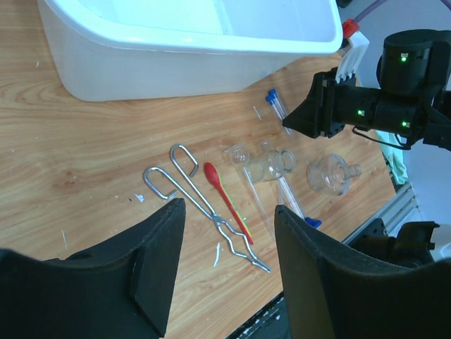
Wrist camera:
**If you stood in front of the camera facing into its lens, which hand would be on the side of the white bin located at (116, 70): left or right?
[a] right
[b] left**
a

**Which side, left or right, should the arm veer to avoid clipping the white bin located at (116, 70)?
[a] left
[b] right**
b

